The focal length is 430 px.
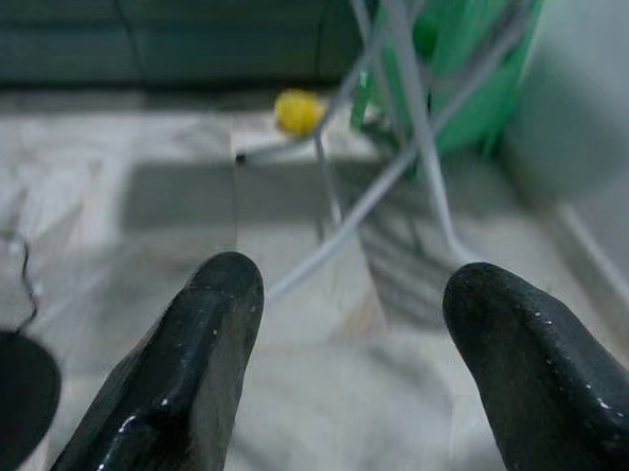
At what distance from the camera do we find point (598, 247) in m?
0.941

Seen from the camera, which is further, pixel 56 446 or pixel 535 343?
pixel 56 446

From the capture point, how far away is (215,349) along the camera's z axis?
0.217 feet

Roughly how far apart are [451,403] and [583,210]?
55.6 centimetres

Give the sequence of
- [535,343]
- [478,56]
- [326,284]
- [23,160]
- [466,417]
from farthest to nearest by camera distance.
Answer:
[23,160]
[326,284]
[466,417]
[478,56]
[535,343]

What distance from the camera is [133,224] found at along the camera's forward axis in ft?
3.311

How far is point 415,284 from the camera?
0.954 m

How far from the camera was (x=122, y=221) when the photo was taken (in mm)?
1012

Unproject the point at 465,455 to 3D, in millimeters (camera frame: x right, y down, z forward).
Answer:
(258, 378, 726)

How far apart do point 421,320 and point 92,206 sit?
2.646 ft

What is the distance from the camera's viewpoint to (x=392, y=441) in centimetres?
73.4

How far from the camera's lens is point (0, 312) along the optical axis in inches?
33.42

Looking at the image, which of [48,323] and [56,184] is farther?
[56,184]

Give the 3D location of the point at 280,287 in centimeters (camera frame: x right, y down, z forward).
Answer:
(-6.9, 10.5, 87.7)

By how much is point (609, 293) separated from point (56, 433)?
109.6 centimetres

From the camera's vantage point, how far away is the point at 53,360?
793 mm

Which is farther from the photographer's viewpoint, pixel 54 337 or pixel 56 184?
pixel 56 184

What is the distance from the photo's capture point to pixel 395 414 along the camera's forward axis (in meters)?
0.764

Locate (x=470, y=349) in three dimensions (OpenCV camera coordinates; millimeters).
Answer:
(34, 25, 92)

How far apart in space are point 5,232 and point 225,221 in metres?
0.482

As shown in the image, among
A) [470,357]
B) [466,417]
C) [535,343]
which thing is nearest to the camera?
[535,343]

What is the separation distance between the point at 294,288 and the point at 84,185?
60.6 centimetres
